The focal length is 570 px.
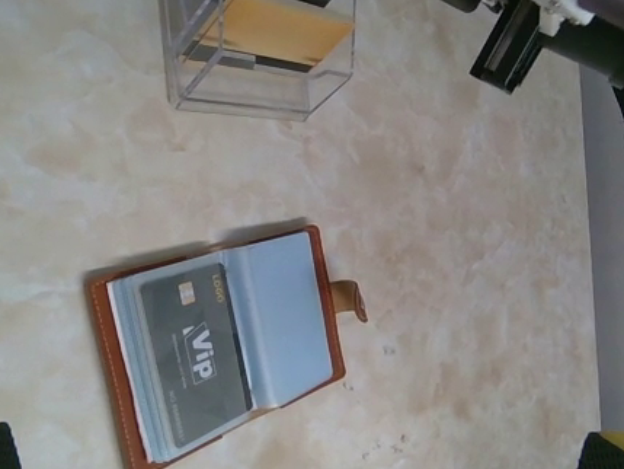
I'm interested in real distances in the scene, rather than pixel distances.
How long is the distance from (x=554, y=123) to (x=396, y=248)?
1.188 feet

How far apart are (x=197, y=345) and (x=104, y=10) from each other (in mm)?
179

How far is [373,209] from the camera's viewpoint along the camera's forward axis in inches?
17.08

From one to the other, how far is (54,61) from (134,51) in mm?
45

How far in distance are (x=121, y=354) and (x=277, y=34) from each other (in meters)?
0.19

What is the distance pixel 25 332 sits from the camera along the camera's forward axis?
25.0 centimetres

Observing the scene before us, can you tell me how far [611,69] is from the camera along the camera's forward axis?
22.8 cm

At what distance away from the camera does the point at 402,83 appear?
1.553ft

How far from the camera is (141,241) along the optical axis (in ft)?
0.97

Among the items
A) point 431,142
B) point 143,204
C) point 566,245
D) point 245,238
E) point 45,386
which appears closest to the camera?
point 45,386

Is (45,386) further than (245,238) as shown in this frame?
No

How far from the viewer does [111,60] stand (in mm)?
291

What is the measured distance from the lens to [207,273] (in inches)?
12.12

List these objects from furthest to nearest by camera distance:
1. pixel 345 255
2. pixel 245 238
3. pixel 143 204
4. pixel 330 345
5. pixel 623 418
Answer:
pixel 623 418 > pixel 345 255 > pixel 330 345 > pixel 245 238 > pixel 143 204

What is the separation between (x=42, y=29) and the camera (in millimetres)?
267

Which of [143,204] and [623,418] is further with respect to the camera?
[623,418]

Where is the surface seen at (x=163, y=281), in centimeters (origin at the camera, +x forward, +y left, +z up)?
(28.8, 7.5, -2.4)

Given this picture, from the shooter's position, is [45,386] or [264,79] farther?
[264,79]

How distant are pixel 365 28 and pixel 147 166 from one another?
0.23m

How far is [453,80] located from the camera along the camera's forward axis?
1.746ft

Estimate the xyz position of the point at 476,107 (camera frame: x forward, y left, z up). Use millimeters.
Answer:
(561, -159, 123)

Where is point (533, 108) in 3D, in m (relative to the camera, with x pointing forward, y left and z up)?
(0.656, -0.249, 0.142)

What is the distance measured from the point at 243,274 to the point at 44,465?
0.452 feet
